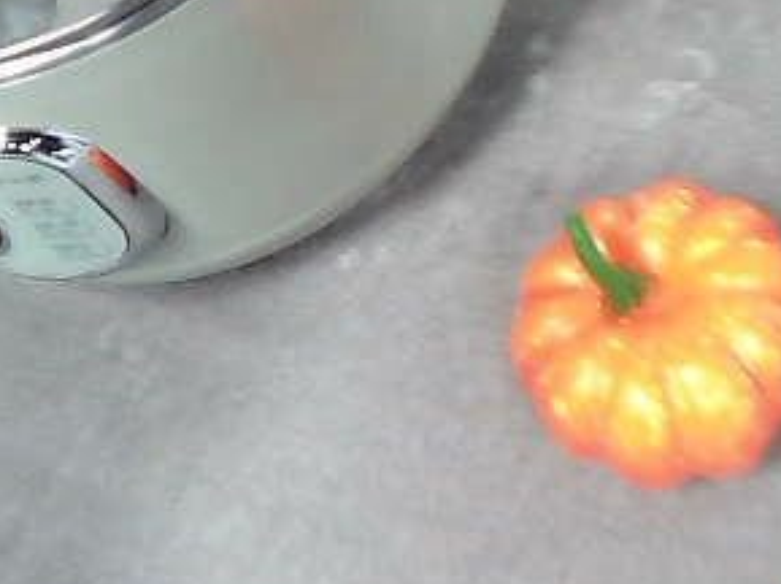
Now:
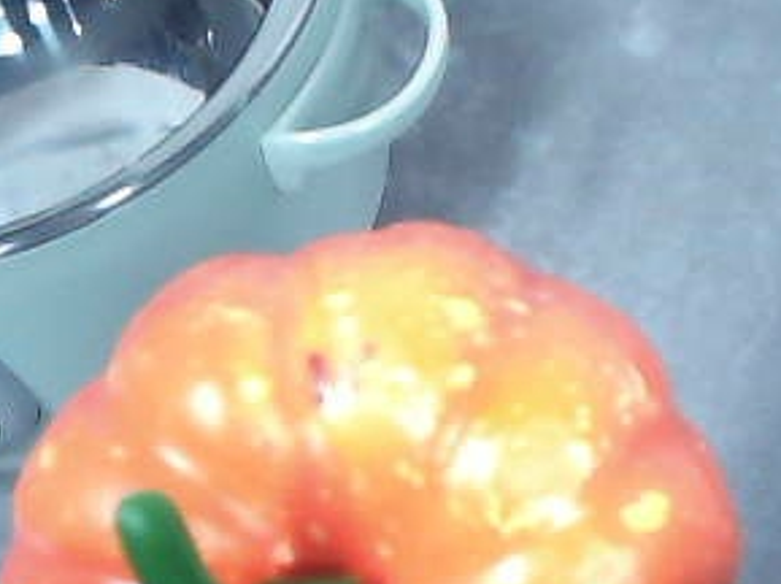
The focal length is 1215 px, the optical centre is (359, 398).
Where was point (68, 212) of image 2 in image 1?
out of view
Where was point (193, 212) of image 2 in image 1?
out of view
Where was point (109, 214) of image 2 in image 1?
out of view
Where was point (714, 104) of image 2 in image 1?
out of view
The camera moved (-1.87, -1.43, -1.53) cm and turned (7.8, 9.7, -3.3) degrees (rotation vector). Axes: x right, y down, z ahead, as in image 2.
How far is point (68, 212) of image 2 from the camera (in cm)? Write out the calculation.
Match in image 1: out of view, so can't triangulate
Depth by eye ≈ 30.7 cm
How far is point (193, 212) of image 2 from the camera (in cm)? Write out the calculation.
Match in image 1: out of view, so can't triangulate
Depth by eye ≈ 32.7 cm
